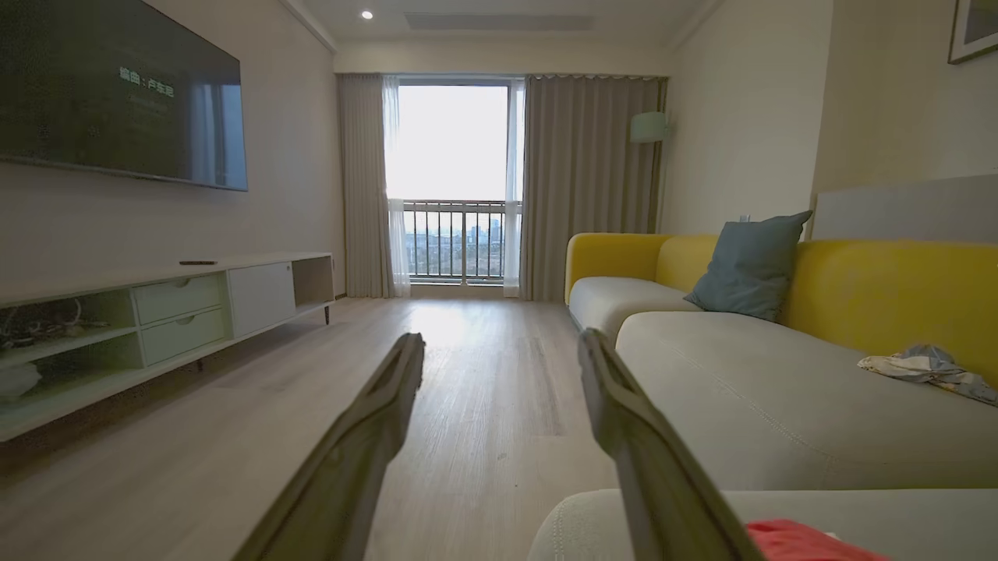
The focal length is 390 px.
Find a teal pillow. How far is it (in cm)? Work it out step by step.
Pixel: (743, 287)
Edge pixels: (715, 247), (793, 271)
Size in pixels = √((793 - 715)² + (271 - 247)²) = 82 px
Actual size ≈ 32.9 cm
Distance = focal length · actual size / size in pixels = 390 · 32.9 / 82 = 156.5 cm
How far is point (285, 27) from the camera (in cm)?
245.2
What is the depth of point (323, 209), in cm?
300.1
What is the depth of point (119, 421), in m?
1.271
